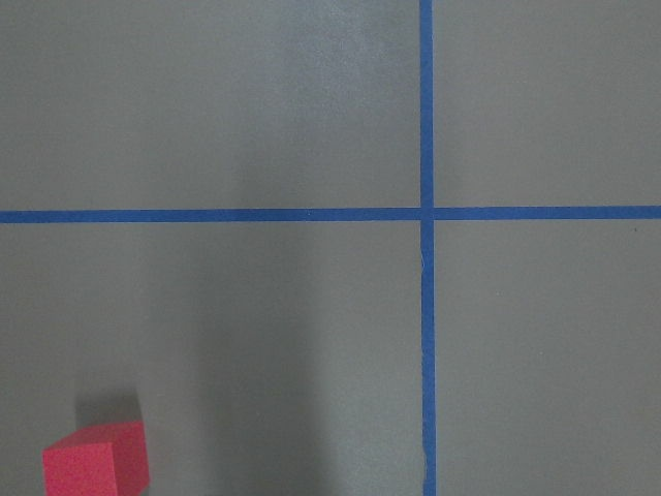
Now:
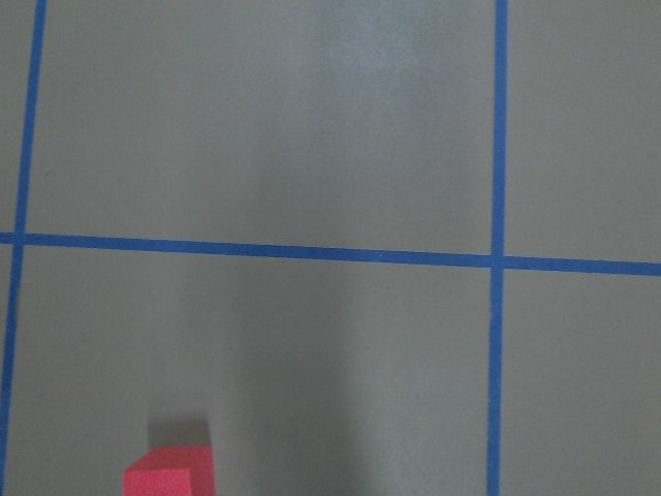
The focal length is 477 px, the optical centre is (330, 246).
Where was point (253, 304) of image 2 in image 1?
[113, 308]
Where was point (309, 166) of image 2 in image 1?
[158, 165]
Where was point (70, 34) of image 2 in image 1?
out of view
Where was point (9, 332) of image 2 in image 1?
out of view
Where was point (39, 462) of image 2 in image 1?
out of view
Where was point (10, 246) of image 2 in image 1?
out of view
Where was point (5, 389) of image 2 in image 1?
out of view
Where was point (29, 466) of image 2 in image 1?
out of view
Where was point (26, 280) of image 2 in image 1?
out of view
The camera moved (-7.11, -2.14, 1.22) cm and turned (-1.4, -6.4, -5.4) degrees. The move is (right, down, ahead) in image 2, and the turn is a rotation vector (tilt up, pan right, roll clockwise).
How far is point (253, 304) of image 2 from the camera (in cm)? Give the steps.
In image 1: (113, 308)
Lens distortion: small
With the camera's turn undone = (113, 308) rotated by (1.4, 6.4, 5.4) degrees = (171, 276)
Disparity in x = 171 − 253 = -82 px
Pixels from centre = 171 − 330 = -159 px
Depth = (focal length × move right − pixels from centre × move ahead) / disparity = (477 × (-7.11) − (-159) × 1.22) / (-82) = (-3391.47 − (-193.98)) / (-82) = -3197.49 / (-82) = 39.0 cm
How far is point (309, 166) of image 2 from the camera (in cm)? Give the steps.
In image 1: (158, 165)
Lens distortion: small
With the camera's turn undone = (158, 165) rotated by (1.4, 6.4, 5.4) degrees = (224, 143)
Disparity in x = 224 − 309 = -85 px
Pixels from centre = 224 − 330 = -106 px
Depth = (focal length × move right − pixels from centre × move ahead) / disparity = (477 × (-7.11) − (-106) × 1.22) / (-85) = (-3391.47 − (-129.32)) / (-85) = -3262.15 / (-85) = 38.4 cm
